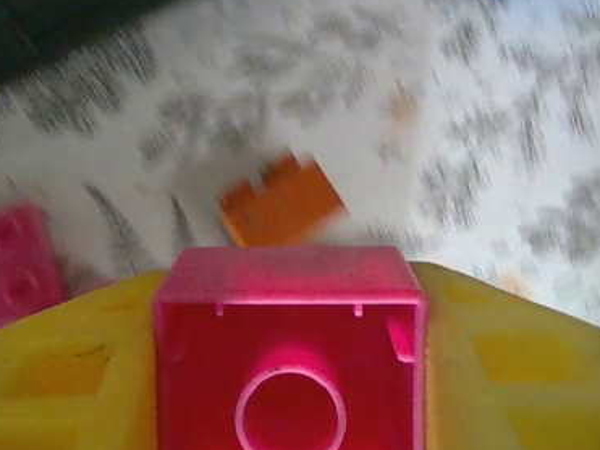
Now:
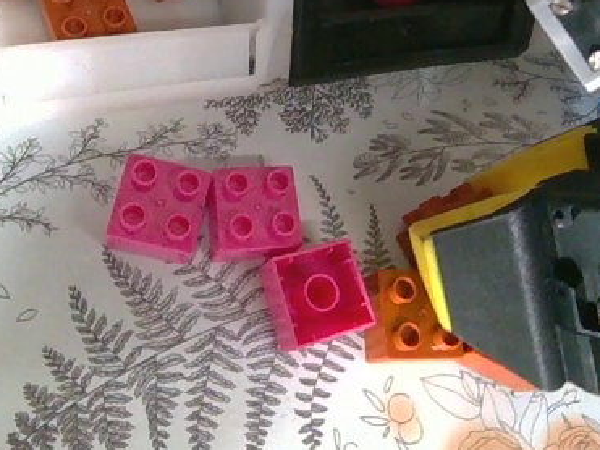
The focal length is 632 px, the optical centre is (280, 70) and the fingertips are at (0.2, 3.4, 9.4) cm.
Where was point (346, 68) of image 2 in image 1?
[63, 43]
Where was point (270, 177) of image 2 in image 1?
out of view
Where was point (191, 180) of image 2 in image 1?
out of view
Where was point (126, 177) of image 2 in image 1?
out of view
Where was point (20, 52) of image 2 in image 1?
out of view
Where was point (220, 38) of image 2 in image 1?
out of view
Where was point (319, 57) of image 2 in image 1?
[7, 48]
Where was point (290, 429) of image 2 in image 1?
out of view
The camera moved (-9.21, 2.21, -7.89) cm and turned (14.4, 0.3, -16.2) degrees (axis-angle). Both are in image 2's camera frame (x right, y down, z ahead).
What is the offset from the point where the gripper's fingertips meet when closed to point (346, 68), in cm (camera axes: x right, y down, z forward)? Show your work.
Same point in image 1: (63, 43)
Lens distortion: small
Corrected for the turn = (63, 43) rotated by (-14.4, -0.3, 16.2) degrees = (51, 140)
Parallax in x = 51 - 346 = -295 px
Pixels from centre = 51 - 280 = -229 px
Depth = (focal length * move right - pixels from centre * move ahead) / parallax = (632 * (-9.21) - (-229) * (-7.89)) / (-295) = (-5820.72 - 1806.81) / (-295) = -7627.53 / (-295) = 25.9 cm
Right of the camera = (x - centre x) * depth / focal length = (346 - 280) * 25.9 / 632 = 2.7 cm
Down from the camera = (y - centre y) * depth / focal length = (68 - 70) * 25.9 / 632 = -0.1 cm
Offset = (right, down, depth) - fingertips = (2.7, -0.1, 25.9) - (0.2, 3.4, 9.4) = (2.5, -3.5, 16.5) cm
Would closing now pinch that exact spot? no
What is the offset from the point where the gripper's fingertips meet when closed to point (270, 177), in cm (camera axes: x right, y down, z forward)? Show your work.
Same point in image 1: out of view, so can't triangulate
Depth by eye: about 23.7 cm
Right of the camera = (x - centre x) * depth / focal length = (270 - 280) * 23.7 / 632 = -0.4 cm
Down from the camera = (y - centre y) * depth / focal length = (177 - 70) * 23.7 / 632 = 4.0 cm
Offset = (right, down, depth) - fingertips = (-0.4, 4.0, 23.7) - (0.2, 3.4, 9.4) = (-0.6, 0.6, 14.3) cm
Would closing now pinch that exact spot? no
